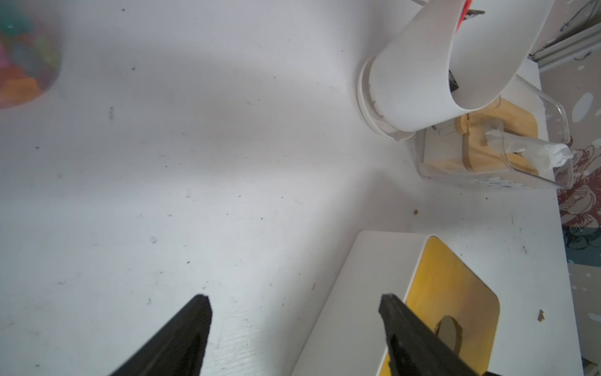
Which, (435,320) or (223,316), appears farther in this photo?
(223,316)

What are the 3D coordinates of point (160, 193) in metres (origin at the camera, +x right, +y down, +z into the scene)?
(-0.125, 0.009, 0.193)

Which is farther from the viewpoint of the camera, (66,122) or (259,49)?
(259,49)

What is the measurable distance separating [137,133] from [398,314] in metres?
0.233

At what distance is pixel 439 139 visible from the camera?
308mm

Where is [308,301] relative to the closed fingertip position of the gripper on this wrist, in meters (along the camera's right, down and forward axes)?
(0.013, 0.073, 0.142)

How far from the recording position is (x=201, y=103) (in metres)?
0.216

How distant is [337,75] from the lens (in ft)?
0.948

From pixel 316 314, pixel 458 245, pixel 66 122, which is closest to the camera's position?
pixel 66 122

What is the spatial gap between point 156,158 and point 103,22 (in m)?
0.124

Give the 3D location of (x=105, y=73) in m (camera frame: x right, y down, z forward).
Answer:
(-0.170, -0.092, 0.187)

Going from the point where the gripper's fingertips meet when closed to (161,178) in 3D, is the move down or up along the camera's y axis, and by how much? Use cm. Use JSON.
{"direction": "up", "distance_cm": 5.5}

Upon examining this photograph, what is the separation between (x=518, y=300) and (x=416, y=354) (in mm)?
530

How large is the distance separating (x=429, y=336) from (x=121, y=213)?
8.85 inches

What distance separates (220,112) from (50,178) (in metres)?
0.144

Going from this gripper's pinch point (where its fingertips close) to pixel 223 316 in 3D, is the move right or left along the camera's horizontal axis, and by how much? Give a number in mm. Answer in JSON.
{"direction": "left", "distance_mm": 70}

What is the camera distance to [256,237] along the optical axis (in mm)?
223

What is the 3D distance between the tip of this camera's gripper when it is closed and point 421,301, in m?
0.139

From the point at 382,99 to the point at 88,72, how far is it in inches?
11.64

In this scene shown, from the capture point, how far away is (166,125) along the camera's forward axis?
0.661 ft

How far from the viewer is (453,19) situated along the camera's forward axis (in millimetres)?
173

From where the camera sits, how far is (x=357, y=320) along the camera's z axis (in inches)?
7.56

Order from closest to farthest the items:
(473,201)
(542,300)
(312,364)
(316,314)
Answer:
(312,364) → (316,314) → (473,201) → (542,300)

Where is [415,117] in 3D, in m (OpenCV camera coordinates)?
(0.140, -0.073, 0.248)

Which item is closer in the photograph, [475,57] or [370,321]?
[370,321]

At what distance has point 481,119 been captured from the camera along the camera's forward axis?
0.257 meters

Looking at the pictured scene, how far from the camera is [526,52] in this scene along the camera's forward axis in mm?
213
